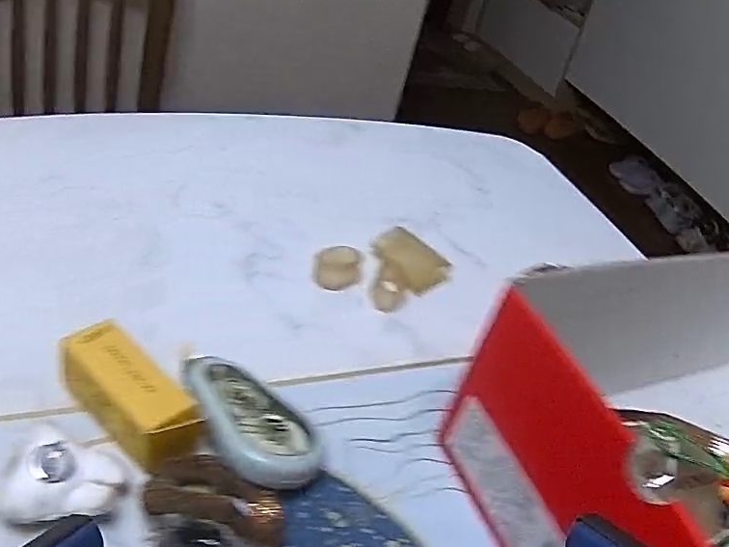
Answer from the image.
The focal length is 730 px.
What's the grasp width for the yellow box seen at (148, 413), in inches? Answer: 1.6 inches
